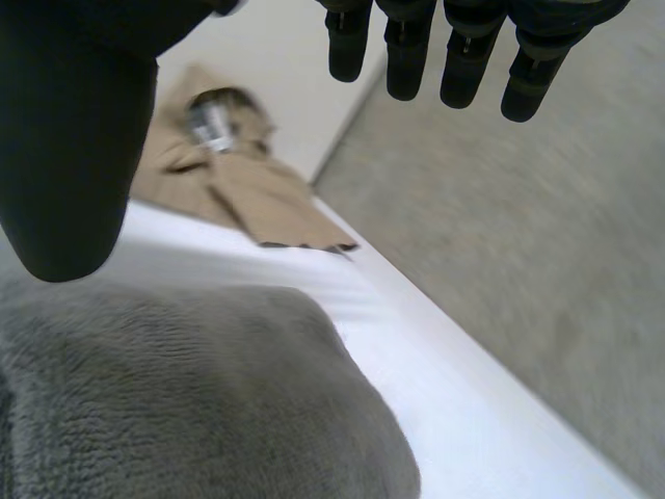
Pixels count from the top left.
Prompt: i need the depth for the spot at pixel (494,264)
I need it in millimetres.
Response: Approx. 677 millimetres

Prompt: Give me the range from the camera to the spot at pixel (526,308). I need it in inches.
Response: Approx. 25.0 inches

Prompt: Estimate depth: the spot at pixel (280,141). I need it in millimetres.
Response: Approx. 849 millimetres

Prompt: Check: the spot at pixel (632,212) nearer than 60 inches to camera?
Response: Yes

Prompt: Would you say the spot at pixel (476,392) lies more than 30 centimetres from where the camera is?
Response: Yes

